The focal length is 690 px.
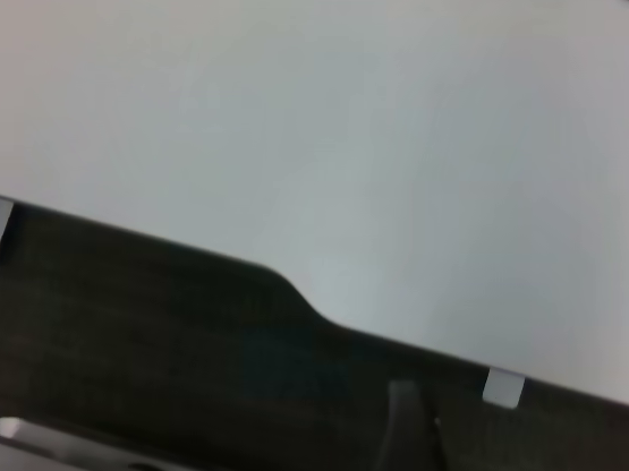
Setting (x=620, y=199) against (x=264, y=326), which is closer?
(x=620, y=199)

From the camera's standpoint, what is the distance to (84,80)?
1.622 ft

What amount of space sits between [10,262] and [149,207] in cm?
107.9

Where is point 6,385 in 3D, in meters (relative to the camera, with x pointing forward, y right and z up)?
(1.387, -0.618, -0.302)

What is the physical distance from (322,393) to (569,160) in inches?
38.14

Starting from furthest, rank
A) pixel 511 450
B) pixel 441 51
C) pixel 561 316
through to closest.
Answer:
pixel 511 450, pixel 441 51, pixel 561 316

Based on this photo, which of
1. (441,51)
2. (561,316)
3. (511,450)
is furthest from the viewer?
(511,450)

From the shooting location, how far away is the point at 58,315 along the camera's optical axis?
1400mm

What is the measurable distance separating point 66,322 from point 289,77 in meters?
1.071

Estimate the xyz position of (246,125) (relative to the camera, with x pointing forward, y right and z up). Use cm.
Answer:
(48.2, -4.8, 7.7)

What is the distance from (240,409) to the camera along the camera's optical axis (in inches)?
53.27

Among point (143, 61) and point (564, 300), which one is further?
point (143, 61)

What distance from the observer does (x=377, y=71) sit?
48.4 centimetres

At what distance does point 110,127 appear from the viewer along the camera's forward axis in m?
0.487

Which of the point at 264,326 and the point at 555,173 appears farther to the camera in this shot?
the point at 264,326

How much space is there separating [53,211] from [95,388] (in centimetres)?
98.4

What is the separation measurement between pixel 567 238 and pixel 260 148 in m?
0.214

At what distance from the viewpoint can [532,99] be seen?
474mm

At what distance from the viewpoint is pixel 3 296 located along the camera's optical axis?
141.4 cm

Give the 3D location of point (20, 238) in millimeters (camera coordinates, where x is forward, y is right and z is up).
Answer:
(1428, -606, -6)

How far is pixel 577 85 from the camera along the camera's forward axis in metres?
0.474

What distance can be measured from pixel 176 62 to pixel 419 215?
0.204 m

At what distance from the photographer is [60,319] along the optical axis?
1.398 meters
